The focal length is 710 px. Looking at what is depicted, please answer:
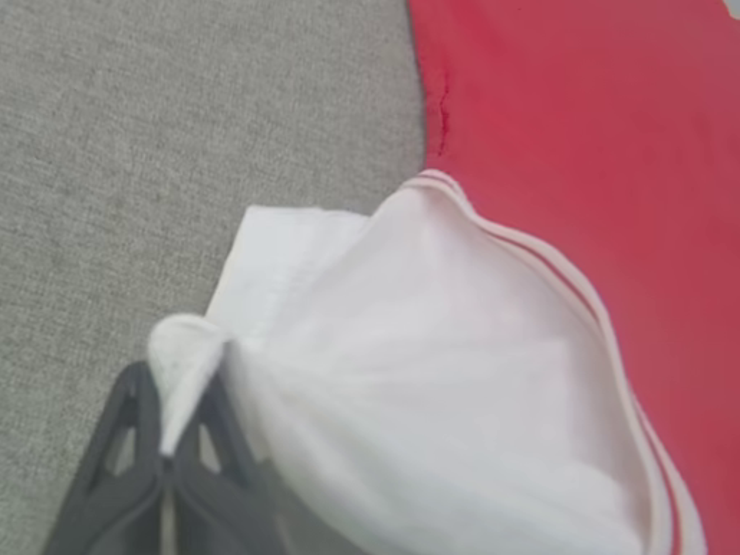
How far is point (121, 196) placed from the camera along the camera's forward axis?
6.87 inches

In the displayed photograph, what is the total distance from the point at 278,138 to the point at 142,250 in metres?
0.061

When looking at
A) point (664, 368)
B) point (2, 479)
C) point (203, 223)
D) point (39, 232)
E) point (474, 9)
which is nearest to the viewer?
point (2, 479)

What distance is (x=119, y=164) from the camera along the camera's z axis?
17.9 cm

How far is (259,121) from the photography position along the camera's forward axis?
21.2 centimetres

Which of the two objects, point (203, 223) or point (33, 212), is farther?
point (203, 223)

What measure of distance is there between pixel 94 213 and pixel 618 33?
0.263 meters

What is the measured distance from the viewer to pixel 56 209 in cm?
16.3

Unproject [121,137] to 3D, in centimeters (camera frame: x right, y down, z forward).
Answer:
(-6.7, -3.9, 18.4)

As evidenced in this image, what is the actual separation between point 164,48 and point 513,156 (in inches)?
4.70

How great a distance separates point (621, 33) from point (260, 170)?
0.213 m

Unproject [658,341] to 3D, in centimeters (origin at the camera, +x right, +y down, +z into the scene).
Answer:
(8.4, 2.0, 23.5)

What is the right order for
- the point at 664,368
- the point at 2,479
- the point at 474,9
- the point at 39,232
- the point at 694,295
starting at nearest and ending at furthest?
the point at 2,479 < the point at 39,232 < the point at 664,368 < the point at 694,295 < the point at 474,9

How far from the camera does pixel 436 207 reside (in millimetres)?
206

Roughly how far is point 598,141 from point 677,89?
75mm

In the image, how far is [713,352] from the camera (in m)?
0.247

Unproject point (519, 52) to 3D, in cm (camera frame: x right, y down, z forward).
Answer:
(5.5, -8.6, 29.7)

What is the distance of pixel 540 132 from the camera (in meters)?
0.271

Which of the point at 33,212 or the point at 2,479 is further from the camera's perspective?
the point at 33,212

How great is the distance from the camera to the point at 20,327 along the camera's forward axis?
0.475ft

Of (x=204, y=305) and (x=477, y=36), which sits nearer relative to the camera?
(x=204, y=305)

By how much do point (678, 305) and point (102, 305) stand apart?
18.6 centimetres

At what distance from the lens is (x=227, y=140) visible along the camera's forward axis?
201mm
